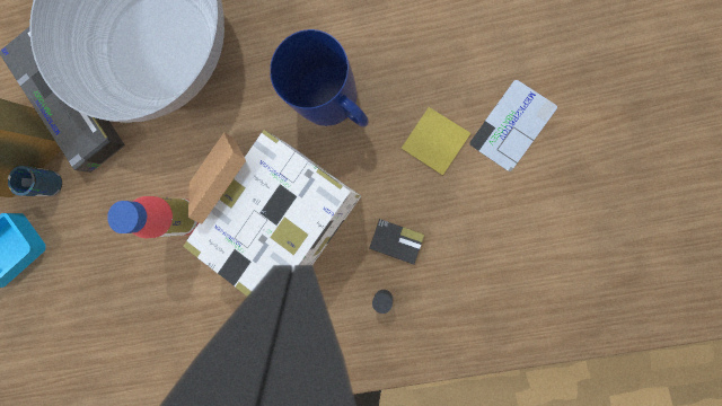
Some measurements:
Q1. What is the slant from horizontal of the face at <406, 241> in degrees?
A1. 0

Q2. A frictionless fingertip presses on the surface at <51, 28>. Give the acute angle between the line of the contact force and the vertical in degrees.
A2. 72

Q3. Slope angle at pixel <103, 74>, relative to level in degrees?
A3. 42

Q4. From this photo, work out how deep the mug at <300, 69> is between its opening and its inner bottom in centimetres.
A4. 8.4

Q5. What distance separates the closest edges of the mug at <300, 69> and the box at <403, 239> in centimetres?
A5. 10.0

